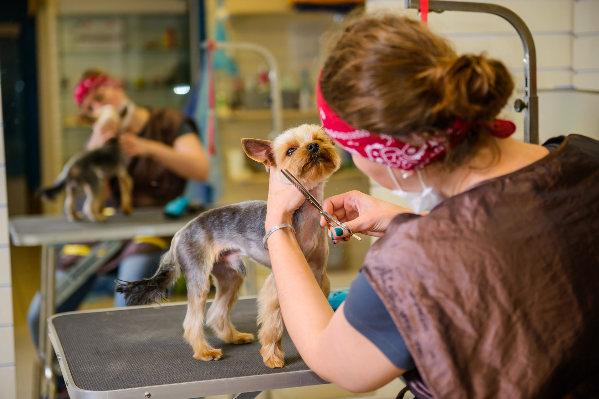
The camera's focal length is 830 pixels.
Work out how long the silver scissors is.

0.17 metres

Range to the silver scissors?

1.35 metres

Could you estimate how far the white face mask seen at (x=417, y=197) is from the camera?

1.25 metres

